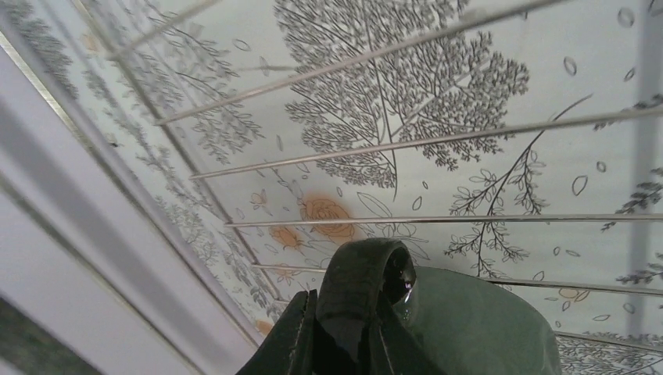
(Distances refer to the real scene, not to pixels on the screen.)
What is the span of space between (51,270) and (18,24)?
0.14 meters

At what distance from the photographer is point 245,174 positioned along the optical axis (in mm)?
186

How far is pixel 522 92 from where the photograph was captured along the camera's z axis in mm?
107

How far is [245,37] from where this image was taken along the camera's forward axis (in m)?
0.13

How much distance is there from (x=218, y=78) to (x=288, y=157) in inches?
1.87

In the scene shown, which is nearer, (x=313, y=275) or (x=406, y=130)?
(x=406, y=130)

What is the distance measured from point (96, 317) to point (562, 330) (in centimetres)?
26.5

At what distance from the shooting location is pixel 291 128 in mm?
153

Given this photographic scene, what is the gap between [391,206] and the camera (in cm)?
15.8

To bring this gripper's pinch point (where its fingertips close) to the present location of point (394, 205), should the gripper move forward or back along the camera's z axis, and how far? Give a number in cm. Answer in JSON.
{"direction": "forward", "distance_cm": 6.2}

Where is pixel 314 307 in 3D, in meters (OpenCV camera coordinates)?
(-0.004, 0.028, 0.078)

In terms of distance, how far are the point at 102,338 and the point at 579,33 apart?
28.2cm

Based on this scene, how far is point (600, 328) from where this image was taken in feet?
0.50

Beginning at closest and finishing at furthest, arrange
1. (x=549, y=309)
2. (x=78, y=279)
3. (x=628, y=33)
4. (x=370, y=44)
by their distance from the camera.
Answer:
(x=628, y=33)
(x=370, y=44)
(x=549, y=309)
(x=78, y=279)

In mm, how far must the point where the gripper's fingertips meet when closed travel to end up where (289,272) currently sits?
140

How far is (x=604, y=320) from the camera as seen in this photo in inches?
5.89

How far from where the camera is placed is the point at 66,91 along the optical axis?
0.20m

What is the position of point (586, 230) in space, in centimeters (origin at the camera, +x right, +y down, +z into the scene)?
(9.6, 1.7, 12.7)

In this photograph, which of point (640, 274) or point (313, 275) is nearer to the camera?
point (640, 274)

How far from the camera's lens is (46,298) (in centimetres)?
19.0

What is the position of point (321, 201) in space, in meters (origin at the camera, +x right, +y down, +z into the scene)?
(-0.006, 0.008, 0.175)

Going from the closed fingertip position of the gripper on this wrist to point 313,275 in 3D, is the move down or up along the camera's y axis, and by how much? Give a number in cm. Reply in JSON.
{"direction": "down", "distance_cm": 2.3}

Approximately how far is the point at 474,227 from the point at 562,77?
6.9 cm

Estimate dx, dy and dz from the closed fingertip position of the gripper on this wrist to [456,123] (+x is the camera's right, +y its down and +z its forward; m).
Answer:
(0.043, -0.057, 0.027)

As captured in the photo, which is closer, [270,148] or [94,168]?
[270,148]

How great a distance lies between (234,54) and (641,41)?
5.30 inches

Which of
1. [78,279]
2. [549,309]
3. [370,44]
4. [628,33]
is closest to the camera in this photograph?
[628,33]
